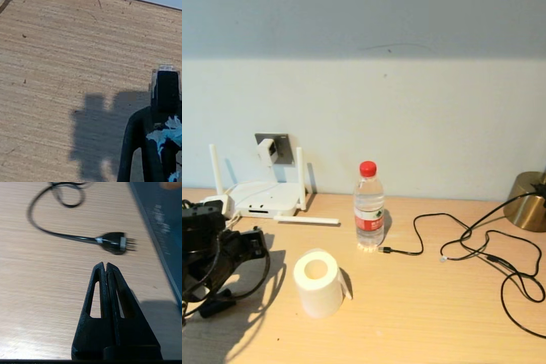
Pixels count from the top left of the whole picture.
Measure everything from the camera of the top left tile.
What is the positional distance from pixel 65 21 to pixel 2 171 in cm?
9.0

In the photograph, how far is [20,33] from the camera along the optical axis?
8.00 inches

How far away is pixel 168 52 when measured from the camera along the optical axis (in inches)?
7.61

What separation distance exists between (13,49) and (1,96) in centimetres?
2.8

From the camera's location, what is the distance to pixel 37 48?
198 millimetres

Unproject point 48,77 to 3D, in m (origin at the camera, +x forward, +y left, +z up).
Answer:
(0.189, 0.022, 0.006)

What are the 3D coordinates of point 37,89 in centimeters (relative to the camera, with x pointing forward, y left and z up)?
(18.6, 2.7, 0.0)

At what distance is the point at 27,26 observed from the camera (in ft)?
0.673

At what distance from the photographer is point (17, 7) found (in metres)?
0.212

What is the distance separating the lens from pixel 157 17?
0.205 meters

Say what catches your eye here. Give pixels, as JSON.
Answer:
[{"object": "ethernet cable", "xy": [166, 68]}]

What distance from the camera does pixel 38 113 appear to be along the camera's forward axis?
0.179 m

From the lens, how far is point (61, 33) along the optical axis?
0.202 metres
